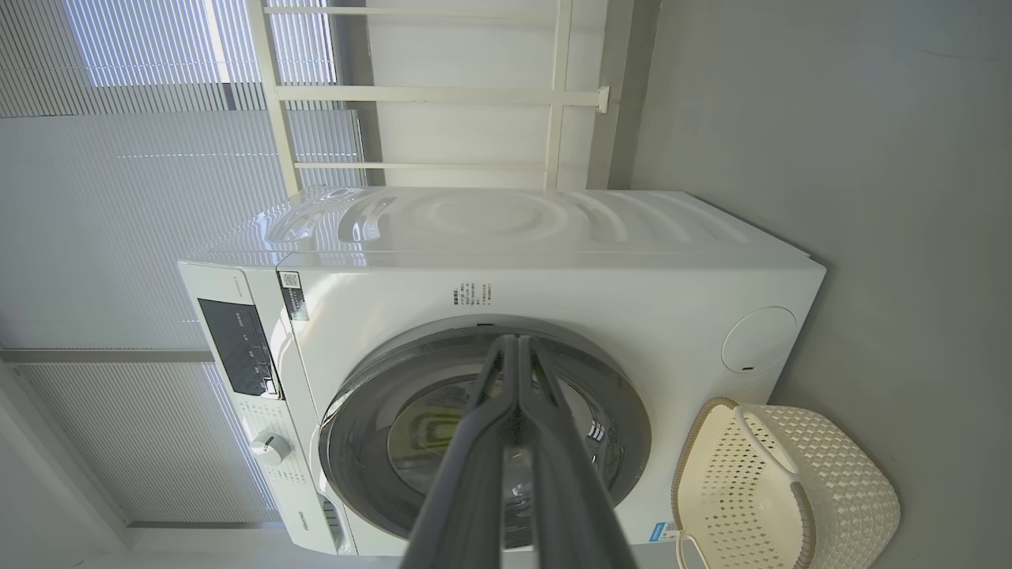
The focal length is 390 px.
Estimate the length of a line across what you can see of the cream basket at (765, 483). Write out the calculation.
Actual span ≈ 28.0 cm
Edges: (673, 483), (890, 483)
Span in the image = 890 - 673 = 217 px
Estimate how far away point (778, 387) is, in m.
0.565
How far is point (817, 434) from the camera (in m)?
0.440
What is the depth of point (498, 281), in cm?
44.3
